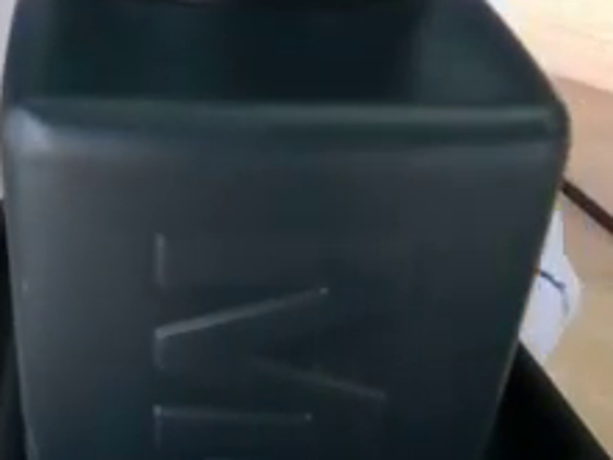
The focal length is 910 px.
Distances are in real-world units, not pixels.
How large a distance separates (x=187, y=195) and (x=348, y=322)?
14mm

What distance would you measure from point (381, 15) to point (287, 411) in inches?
1.11

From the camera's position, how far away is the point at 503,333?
0.063 meters

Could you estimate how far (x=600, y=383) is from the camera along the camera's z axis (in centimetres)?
28.8

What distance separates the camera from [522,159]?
0.057 metres

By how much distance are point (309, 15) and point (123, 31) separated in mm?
13

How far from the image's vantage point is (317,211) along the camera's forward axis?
2.21 inches

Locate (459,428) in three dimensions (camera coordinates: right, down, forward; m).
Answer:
(0.010, 0.014, 0.067)

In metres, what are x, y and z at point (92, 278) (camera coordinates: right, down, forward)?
(-0.014, 0.003, 0.056)

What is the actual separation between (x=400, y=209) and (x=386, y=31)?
0.014 m

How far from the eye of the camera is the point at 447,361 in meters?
0.064

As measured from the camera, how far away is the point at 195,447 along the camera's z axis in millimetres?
65

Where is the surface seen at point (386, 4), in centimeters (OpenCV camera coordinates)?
(0.5, -1.6, 6.7)

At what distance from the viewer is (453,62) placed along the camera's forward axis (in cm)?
6.1

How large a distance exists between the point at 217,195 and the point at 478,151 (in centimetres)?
1.5

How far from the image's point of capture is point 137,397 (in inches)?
2.43

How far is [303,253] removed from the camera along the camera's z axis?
2.26 inches

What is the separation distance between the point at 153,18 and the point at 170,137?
0.013 m
